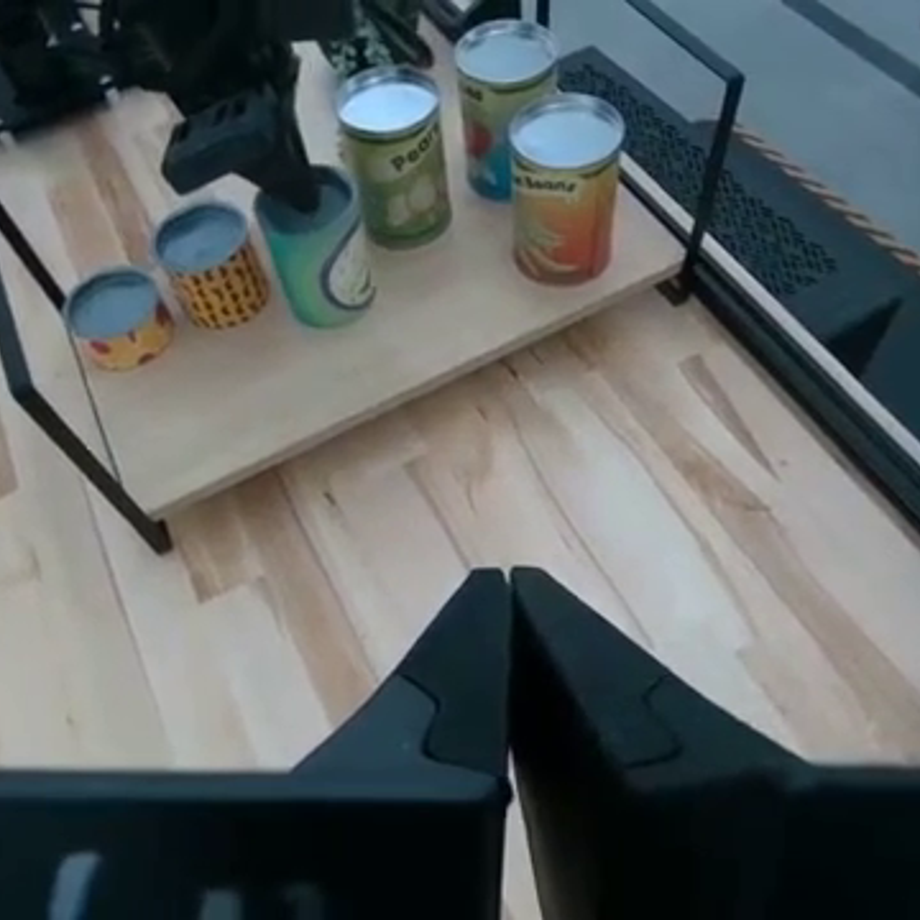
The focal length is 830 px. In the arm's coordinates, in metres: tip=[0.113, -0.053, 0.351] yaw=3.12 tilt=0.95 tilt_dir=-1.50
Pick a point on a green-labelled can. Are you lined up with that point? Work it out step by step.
Green-labelled can: pixel (315, 241)
Where the gripper would land if it went straight down: (538, 905)
Error right in the picture: about -0.110 m
Error up in the picture: about 0.349 m
Picture right, in the arm's axes = (cos(yaw), sin(yaw)) = (cos(3.12), sin(3.12)) = (-1.000, 0.022)
Picture up, in the arm's axes = (-sin(yaw), cos(yaw)) = (-0.022, -1.000)
Move = error right * picture right + error up * picture up = -0.110 * (-1.000, 0.022) + 0.349 * (-0.022, -1.000) = (0.102, -0.351) m
New position = tip + move = (0.113, -0.053) + (0.102, -0.351) = (0.215, -0.404) m
Length of the move = sqrt(0.102^2 + (-0.351)^2) = 0.366 m
Lined up (within 0.02 m)? 0.366 >= 0.02, so no
